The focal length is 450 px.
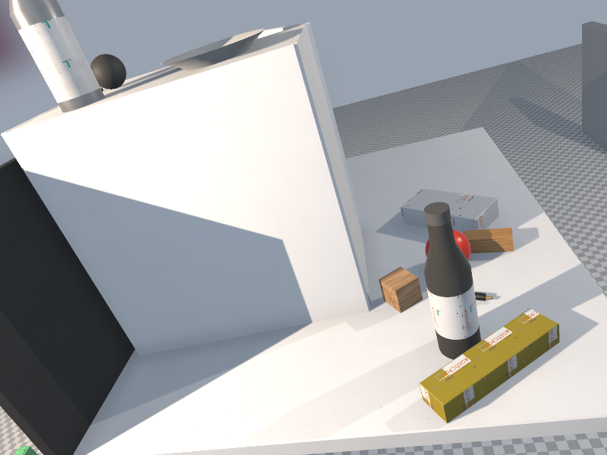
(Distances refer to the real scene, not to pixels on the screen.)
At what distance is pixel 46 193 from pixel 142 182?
15.5 centimetres

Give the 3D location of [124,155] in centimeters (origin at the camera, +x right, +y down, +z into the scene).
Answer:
(-26.2, -10.5, 66.1)

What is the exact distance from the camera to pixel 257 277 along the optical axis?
29.76 inches

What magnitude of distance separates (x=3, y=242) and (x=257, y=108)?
0.410m

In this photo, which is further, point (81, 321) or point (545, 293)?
point (81, 321)

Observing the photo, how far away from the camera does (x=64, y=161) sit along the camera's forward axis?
2.198ft

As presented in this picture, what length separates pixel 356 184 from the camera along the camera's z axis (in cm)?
124.2

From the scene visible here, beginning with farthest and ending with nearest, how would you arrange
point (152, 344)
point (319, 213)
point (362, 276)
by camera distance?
point (152, 344), point (362, 276), point (319, 213)

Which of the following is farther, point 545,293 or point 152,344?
point 152,344

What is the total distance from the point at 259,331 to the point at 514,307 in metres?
0.423

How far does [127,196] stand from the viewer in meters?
0.693

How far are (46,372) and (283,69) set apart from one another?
0.559 m

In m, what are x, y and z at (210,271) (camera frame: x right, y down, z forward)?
(-0.155, 0.073, 0.754)

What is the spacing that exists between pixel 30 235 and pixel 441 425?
2.125ft

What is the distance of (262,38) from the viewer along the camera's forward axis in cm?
78.9

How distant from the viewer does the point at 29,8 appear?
591mm

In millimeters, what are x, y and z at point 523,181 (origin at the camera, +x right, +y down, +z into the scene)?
(1260, -262, 2590)

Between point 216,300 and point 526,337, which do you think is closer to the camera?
point 526,337

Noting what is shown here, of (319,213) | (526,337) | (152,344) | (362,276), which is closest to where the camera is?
(526,337)

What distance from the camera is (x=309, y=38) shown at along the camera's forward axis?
31.26 inches

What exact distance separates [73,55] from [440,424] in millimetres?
693

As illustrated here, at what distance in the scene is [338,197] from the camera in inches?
26.78

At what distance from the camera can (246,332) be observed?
2.679 feet
